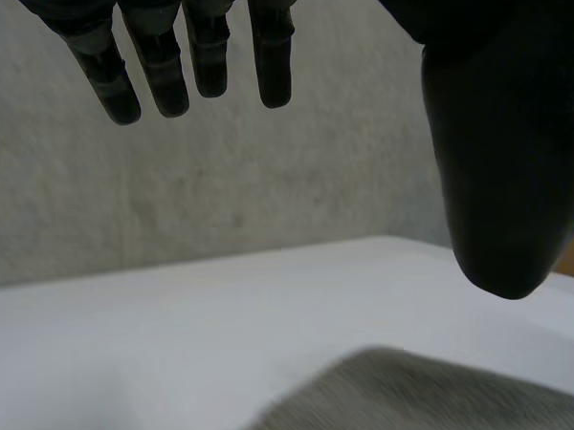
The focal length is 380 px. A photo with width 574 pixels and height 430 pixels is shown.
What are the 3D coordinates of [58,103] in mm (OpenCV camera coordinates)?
(-342, -167, 554)

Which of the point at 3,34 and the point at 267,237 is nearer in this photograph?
the point at 3,34

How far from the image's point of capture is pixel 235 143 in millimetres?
727

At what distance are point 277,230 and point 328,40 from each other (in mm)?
430

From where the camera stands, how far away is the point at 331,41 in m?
0.821

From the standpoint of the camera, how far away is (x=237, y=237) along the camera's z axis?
2.478 feet

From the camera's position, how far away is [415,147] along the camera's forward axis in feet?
3.366

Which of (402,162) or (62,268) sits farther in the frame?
(402,162)

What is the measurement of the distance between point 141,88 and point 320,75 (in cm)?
38.7

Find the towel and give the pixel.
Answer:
(425, 403)

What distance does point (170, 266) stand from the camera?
2.215 feet

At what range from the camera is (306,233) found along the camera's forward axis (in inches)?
33.61

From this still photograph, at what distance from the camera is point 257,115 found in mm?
744

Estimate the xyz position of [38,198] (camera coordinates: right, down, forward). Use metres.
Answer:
(-0.373, -0.025, 0.555)

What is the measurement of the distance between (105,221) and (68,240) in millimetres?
62

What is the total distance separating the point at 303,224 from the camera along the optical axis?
0.845 m

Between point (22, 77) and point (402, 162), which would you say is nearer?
point (22, 77)

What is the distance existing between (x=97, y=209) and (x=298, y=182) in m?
0.402
